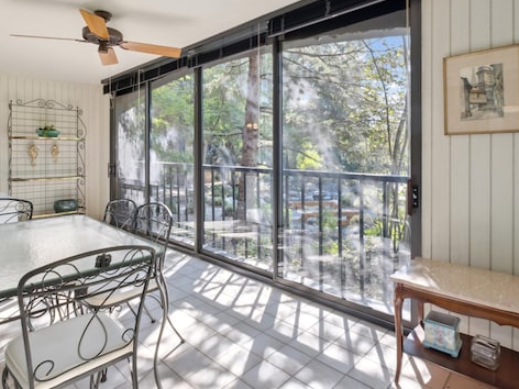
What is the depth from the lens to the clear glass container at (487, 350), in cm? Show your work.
Edge pixels: (485, 336), (486, 368)
Real span parallel to the image plane ≈ 16.2 cm
Span in pixels = √((486 - 485)² + (368 - 336)²) = 32 px
Focal length ≈ 330 px
Distance = focal length · real span / span in pixels = 330 · 16.2 / 32 = 167.1 cm
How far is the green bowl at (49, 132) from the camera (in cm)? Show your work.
Edge pixels: (36, 131), (60, 132)
Real span parallel to the image plane ≈ 37.2 cm
Span in pixels = √((60 - 36)² + (132 - 131)²) = 24 px
Distance = focal length · real span / span in pixels = 330 · 37.2 / 24 = 511.5 cm
